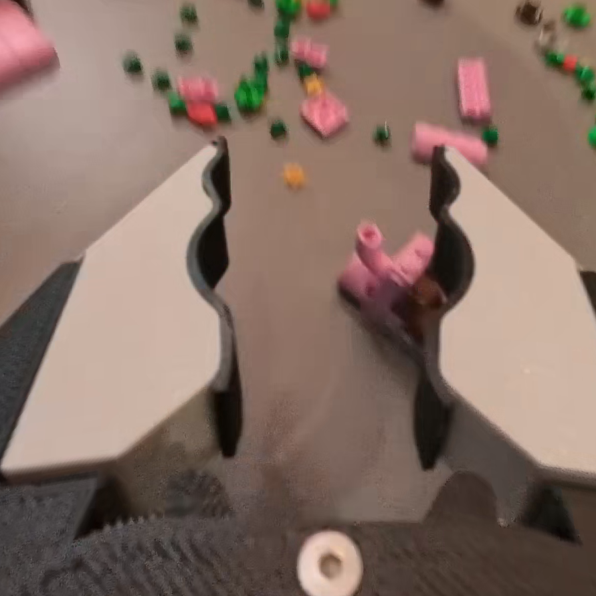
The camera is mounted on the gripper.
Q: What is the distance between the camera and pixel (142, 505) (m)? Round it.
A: Maybe 0.07 m.
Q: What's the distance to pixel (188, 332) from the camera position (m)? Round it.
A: Roughly 0.08 m from the viewpoint.
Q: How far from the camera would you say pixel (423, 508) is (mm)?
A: Somewhere near 190 mm.
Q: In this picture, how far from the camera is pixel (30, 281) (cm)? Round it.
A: It's 20 cm away.
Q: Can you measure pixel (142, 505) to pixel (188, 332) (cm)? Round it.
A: They're about 2 cm apart.
